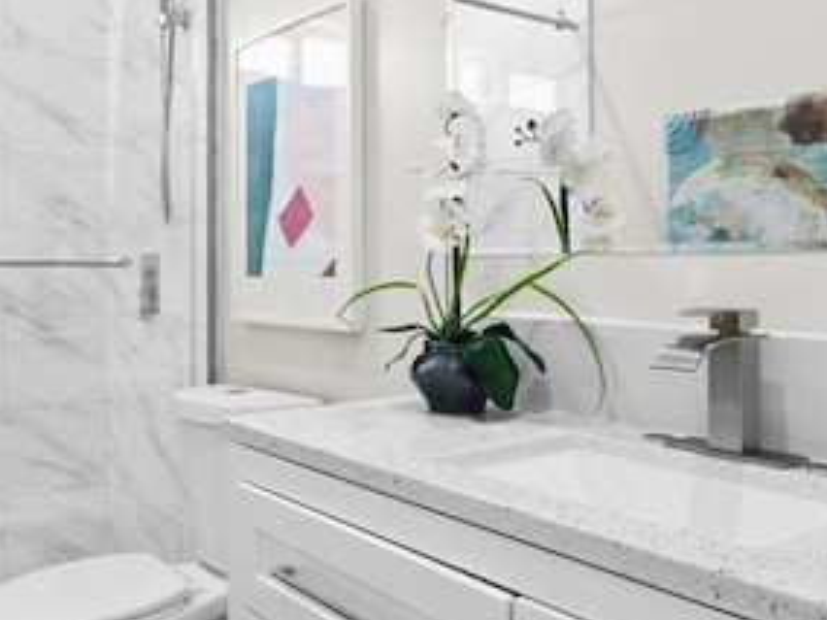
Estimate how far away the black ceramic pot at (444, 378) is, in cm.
142.9
